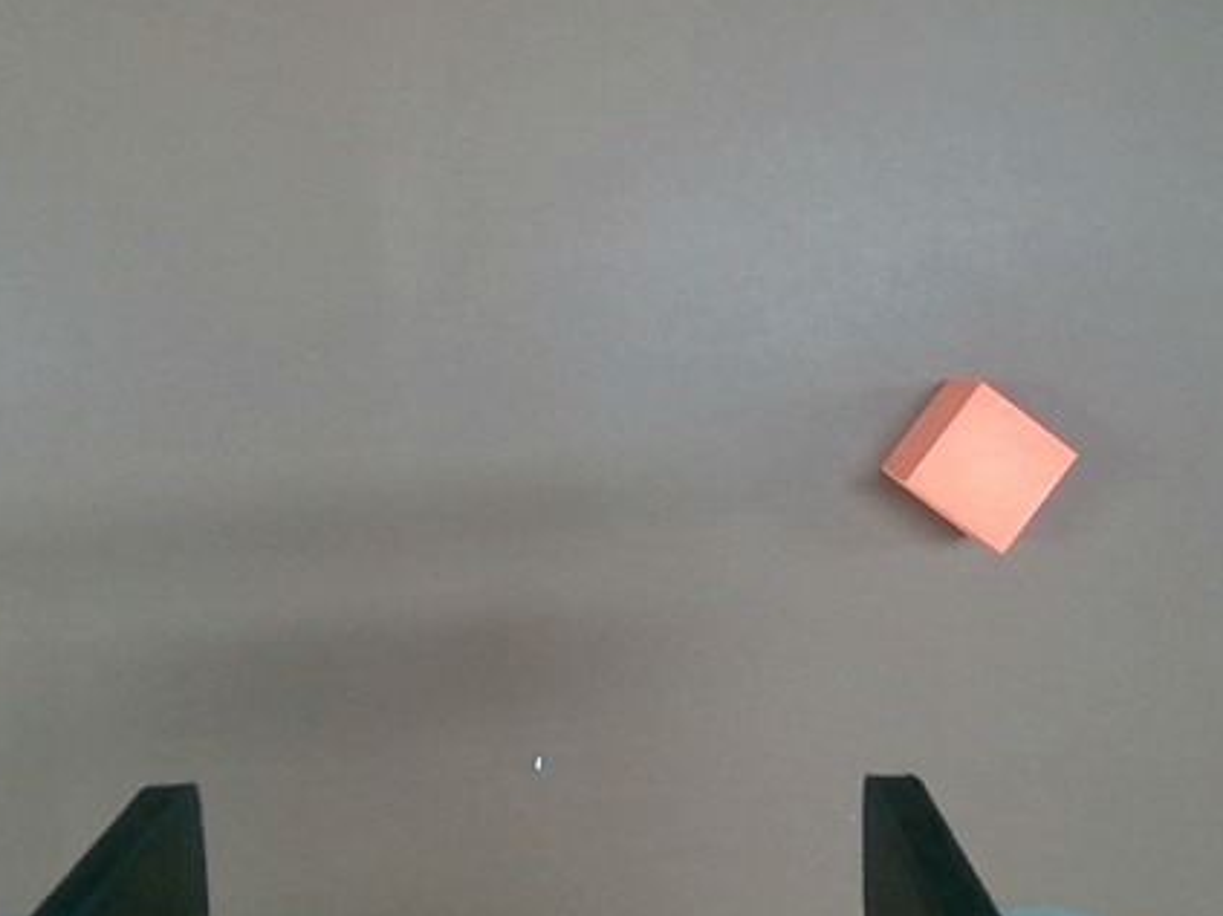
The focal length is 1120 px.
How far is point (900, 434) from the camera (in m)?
0.599
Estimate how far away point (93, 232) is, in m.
0.611
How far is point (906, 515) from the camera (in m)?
0.600
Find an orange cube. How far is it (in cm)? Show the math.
Pixel: (978, 458)
Endpoints: (940, 512), (1018, 408)
Apparent span = sqrt((1018 - 940)^2 + (512 - 408)^2) = 130 px
True span ≈ 6.2 cm
Depth = focal length * true span / apparent span = 1120 * 6.2 / 130 = 53.4 cm
